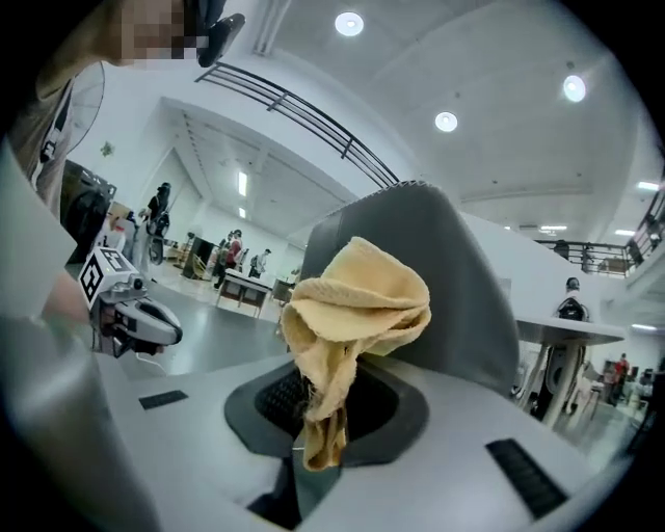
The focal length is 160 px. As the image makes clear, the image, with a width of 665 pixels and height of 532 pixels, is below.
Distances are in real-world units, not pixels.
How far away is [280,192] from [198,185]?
3.282 m

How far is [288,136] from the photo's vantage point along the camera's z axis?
1877mm

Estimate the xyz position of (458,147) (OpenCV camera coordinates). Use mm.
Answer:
(3939, -3824, 3365)

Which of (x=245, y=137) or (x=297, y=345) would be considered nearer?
(x=297, y=345)

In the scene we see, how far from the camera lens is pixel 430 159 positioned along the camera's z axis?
151.26 inches

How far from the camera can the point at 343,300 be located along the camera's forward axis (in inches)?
2.88

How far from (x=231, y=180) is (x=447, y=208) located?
16.958 ft

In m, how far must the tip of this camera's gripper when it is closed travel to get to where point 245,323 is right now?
1.905

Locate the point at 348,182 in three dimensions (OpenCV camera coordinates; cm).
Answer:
(26.8, -146.4, 244.1)

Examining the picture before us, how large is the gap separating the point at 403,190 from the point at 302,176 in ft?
10.781

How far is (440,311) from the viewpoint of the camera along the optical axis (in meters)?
0.094

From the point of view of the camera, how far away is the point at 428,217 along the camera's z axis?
109mm

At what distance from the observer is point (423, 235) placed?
11.1 cm

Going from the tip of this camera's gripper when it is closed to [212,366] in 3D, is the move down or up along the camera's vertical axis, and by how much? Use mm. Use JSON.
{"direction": "down", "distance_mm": 511}

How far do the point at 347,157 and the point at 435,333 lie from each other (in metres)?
3.381

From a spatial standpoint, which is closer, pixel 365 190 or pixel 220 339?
pixel 220 339

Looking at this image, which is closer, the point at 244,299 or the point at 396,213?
the point at 396,213

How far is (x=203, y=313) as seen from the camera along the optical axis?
1339 millimetres

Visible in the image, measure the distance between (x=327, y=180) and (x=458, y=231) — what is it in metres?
2.740

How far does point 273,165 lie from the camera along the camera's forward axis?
2715 mm

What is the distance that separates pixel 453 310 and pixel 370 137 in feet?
14.310

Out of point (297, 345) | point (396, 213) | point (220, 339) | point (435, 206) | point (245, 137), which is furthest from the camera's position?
point (245, 137)

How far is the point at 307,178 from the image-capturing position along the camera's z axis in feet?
9.316

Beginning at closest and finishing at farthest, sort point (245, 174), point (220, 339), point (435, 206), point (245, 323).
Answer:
point (435, 206) → point (220, 339) → point (245, 323) → point (245, 174)

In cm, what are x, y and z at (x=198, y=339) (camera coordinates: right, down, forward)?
(-96.6, 50.7, 87.7)

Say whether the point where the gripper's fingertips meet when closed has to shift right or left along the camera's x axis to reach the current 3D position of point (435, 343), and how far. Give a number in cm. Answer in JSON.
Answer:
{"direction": "right", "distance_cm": 7.9}

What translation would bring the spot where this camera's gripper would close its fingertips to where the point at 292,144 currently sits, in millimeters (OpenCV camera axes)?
(-587, -1894, 1827)
